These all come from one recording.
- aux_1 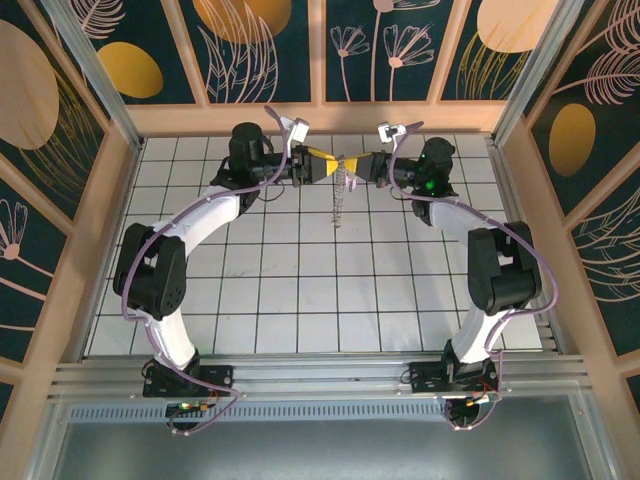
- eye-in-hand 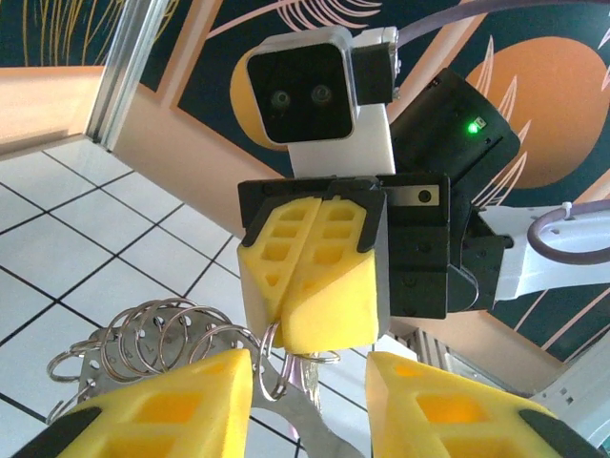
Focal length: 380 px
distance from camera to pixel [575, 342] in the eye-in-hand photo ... 72.8 centimeters
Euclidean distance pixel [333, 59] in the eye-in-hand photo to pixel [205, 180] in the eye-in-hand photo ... 60.8 centimeters
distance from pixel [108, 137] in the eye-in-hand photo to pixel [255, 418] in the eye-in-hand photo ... 57.0 centimeters
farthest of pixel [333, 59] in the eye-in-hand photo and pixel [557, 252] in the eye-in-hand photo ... pixel [557, 252] in the eye-in-hand photo
